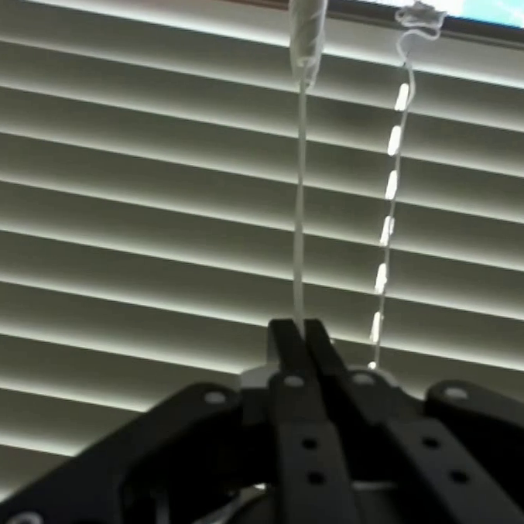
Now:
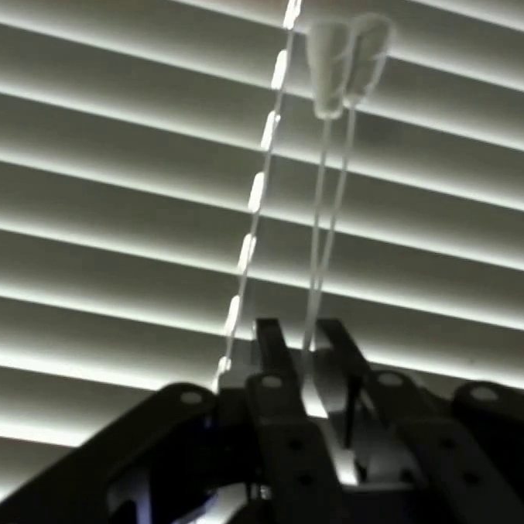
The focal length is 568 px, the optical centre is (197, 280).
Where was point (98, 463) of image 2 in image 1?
on the gripper
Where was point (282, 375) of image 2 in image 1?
on the gripper
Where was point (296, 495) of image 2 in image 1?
on the gripper
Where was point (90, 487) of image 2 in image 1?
on the gripper
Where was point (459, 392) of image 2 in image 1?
on the gripper
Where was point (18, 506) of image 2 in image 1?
on the gripper
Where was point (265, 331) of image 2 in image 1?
on the gripper
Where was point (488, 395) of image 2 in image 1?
on the gripper
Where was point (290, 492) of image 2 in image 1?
on the gripper
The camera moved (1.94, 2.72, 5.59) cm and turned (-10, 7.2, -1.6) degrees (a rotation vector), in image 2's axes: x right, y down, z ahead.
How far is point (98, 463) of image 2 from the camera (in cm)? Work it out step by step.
Match in image 1: it moves with the camera, so can't triangulate
Depth ≈ 9.9 cm
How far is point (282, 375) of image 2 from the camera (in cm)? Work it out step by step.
Match in image 1: it moves with the camera, so can't triangulate
Depth ≈ 13.0 cm
